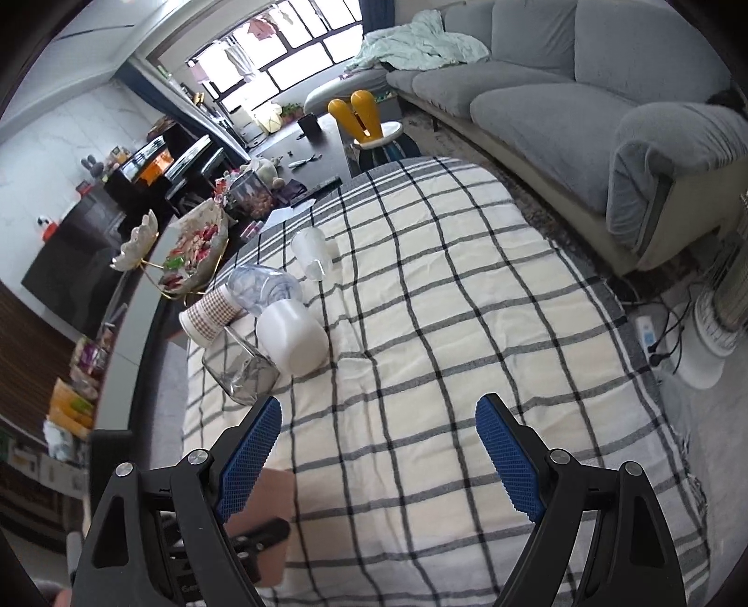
Range to the white cup at (289, 334)?

11.4 inches

Find the true width of the frosted cup at (307, 245).

1.7 inches

Quick check: how far is the white cup at (289, 334) from the frosted cup at (307, 245)?

5.8 inches

What depth does the camera see the frosted cup at (307, 245) at?

14.9 inches

